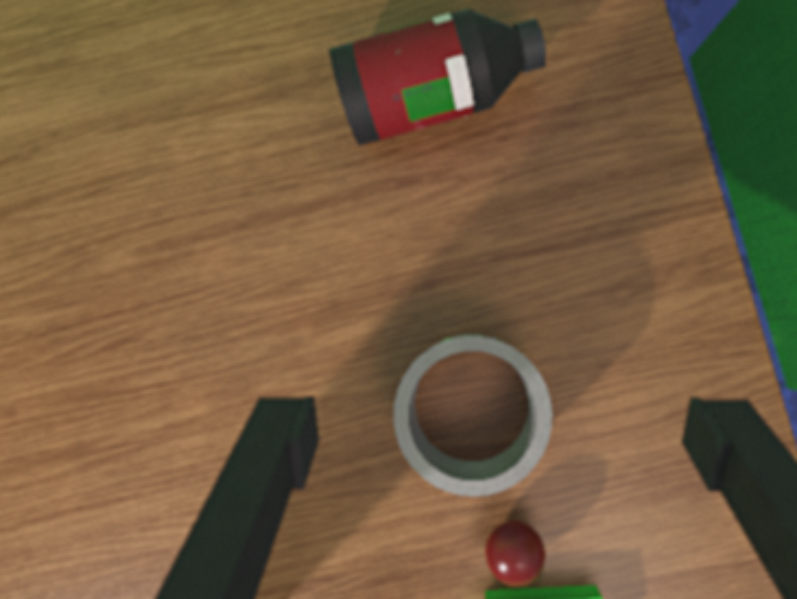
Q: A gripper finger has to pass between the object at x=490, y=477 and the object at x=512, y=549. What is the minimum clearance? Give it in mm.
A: 28
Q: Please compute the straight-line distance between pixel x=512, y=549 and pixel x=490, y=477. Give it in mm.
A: 48
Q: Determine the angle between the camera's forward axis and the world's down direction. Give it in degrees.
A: 7
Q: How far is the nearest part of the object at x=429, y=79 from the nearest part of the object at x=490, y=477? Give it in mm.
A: 134
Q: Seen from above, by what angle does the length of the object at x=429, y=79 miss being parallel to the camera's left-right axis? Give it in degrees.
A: 15
